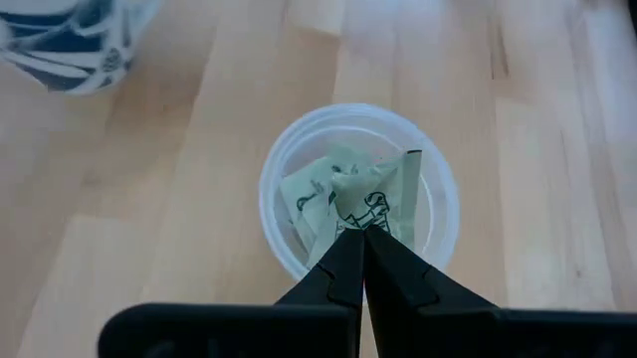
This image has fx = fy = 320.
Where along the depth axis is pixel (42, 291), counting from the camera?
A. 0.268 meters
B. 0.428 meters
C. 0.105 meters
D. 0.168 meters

D

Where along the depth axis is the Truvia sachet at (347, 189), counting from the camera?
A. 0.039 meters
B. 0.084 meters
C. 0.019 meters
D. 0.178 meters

D

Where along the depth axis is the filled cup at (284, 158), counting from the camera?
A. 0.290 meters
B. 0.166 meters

B

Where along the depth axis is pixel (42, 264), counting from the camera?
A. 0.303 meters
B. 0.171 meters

B

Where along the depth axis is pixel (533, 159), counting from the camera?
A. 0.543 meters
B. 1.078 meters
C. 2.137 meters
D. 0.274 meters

D

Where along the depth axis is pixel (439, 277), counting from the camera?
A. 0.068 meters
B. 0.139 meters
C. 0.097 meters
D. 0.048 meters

A

